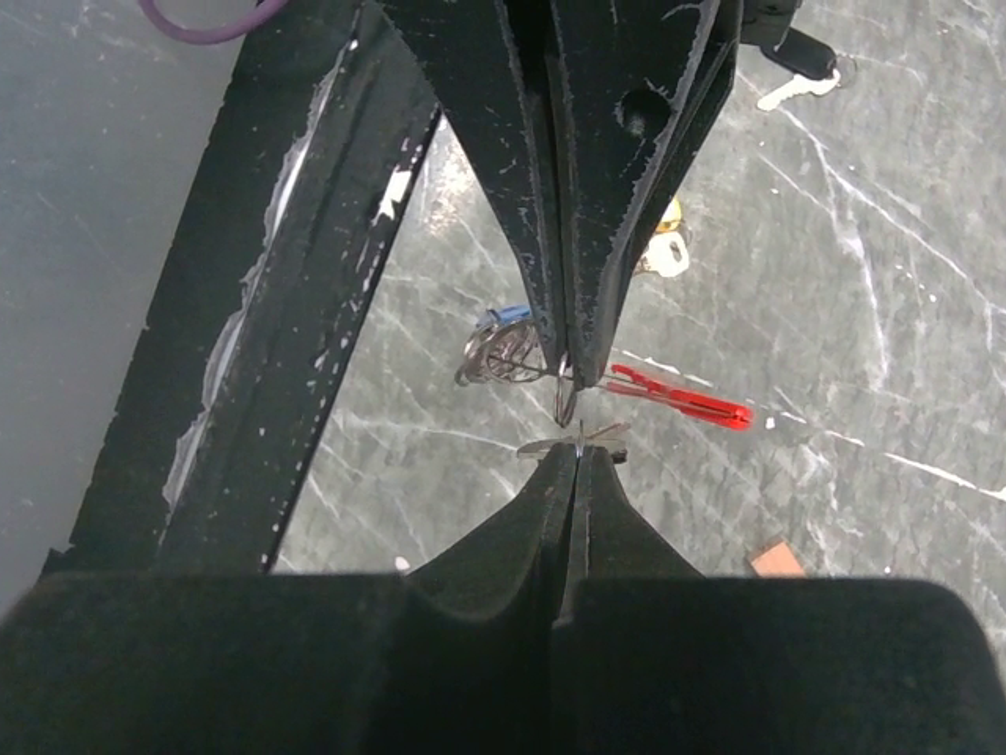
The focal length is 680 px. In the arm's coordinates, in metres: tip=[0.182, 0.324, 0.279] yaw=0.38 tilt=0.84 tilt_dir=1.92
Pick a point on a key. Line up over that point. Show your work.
Key: pixel (799, 87)
Spot straight below the gripper: (583, 389)
Error right in the picture ~ 0.133 m
Error up in the picture ~ 0.184 m
Picture right, in the arm's axes = (cos(yaw), sin(yaw)) = (cos(0.38), sin(0.38)) = (0.929, 0.371)
Picture up, in the arm's axes = (-sin(yaw), cos(yaw)) = (-0.371, 0.929)
Move = error right * picture right + error up * picture up = 0.133 * (0.929, 0.371) + 0.184 * (-0.371, 0.929) = (0.055, 0.220) m
Target = tip + move = (0.182, 0.324) + (0.055, 0.220) = (0.237, 0.544) m
Length of the move = sqrt(0.055**2 + 0.220**2) = 0.227 m
Lined up to begin with (within 0.02 m)? 0.227 >= 0.02, so no
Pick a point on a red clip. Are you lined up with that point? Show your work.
Red clip: pixel (697, 405)
Spot straight below the gripper: (583, 389)
Error right in the picture ~ 0.070 m
Error up in the picture ~ -0.010 m
Picture right, in the arm's axes = (cos(yaw), sin(yaw)) = (cos(0.38), sin(0.38)) = (0.929, 0.371)
Picture up, in the arm's axes = (-sin(yaw), cos(yaw)) = (-0.371, 0.929)
Move = error right * picture right + error up * picture up = 0.070 * (0.929, 0.371) + (-0.010) * (-0.371, 0.929) = (0.069, 0.017) m
Target = tip + move = (0.182, 0.324) + (0.069, 0.017) = (0.251, 0.341) m
Length of the move = sqrt(0.069**2 + 0.017**2) = 0.071 m
Lined up (within 0.02 m)? 0.071 >= 0.02, so no
